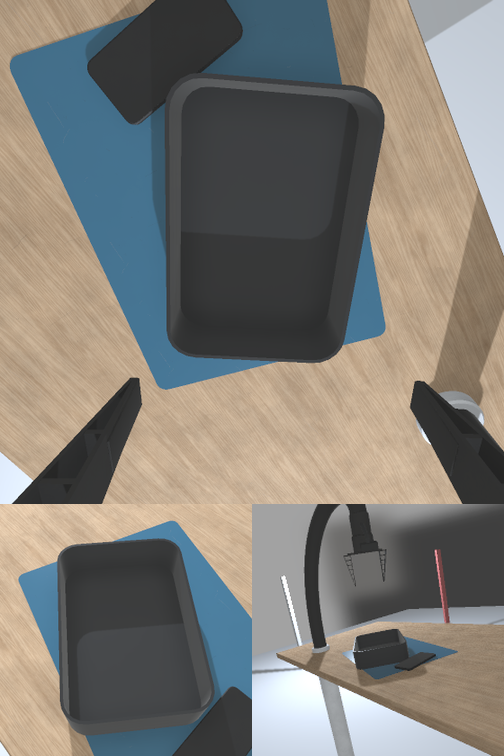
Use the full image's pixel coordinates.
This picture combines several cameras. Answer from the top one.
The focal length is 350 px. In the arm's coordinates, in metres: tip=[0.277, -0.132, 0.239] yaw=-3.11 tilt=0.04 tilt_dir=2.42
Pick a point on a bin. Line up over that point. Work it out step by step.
Bin: pixel (266, 213)
Spot straight below the gripper: (255, 219)
Gap right in the picture ≈ 0.013 m
Gap up in the picture ≈ 0.006 m
Picture right, in the arm's axes = (cos(yaw), sin(yaw)) = (cos(-3.11), sin(-3.11)) = (-1.000, -0.032)
Picture up, in the arm's axes = (-sin(yaw), cos(yaw)) = (0.032, -1.000)
Move = gap right × picture right + gap up × picture up = 0.013 × (-1.000, -0.032) + 0.006 × (0.032, -1.000) = (-0.013, -0.006) m
Goal = tip + move = (0.277, -0.132) + (-0.013, -0.006) = (0.264, -0.138) m
Distance to move = √((-0.013)² + (-0.006)²) = 0.014 m
Already lined up (within 0.02 m)? 0.014 < 0.02, so yes
